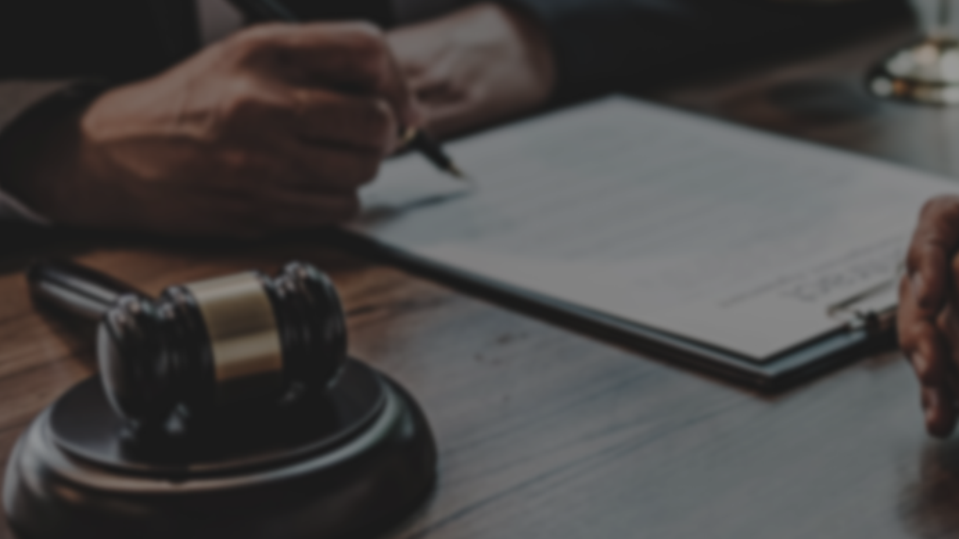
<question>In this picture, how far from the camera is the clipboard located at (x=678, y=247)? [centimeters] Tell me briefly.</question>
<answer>The range from the camera to the clipboard located at (x=678, y=247) is 117.5 centimeters.</answer>
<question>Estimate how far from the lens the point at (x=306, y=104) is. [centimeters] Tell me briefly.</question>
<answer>In this image, the depth of the point at (x=306, y=104) is roughly 123.0 centimeters.</answer>
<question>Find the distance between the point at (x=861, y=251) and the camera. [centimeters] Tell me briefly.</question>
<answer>The point at (x=861, y=251) is at a depth of 115.9 centimeters.</answer>
